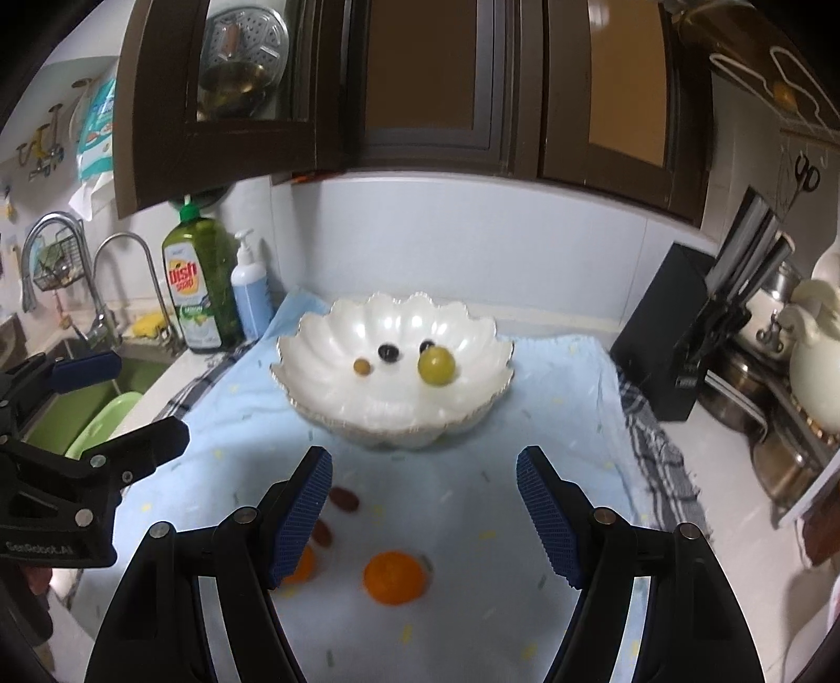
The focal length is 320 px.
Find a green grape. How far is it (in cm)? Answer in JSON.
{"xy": [435, 368], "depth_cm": 39.4}
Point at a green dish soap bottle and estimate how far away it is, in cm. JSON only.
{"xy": [202, 283], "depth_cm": 39.8}
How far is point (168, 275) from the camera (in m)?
0.381
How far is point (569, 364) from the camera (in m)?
0.448
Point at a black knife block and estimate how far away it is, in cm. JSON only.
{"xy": [677, 326], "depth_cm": 31.1}
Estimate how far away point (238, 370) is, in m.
0.422
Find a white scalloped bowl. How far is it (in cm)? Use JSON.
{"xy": [326, 389], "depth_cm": 39.7}
